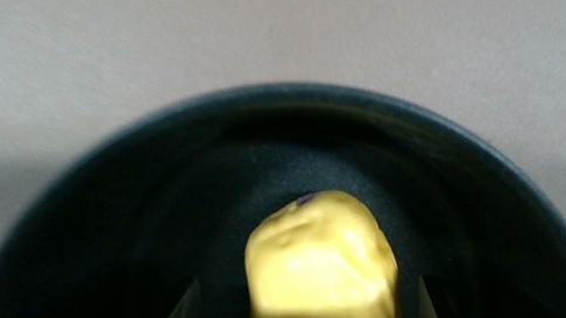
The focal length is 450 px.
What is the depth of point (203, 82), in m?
0.201
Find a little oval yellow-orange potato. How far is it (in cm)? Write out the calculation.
Pixel: (325, 305)
Edges: (250, 307), (399, 294)
Size in the image = √((399 - 250)² + (307 - 294)²) = 150 px
True size ≈ 5.2 cm
Depth = focal length · true size / size in the image = 450 · 5.2 / 150 = 15.6 cm
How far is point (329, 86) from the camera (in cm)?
20.2
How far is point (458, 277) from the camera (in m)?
0.197
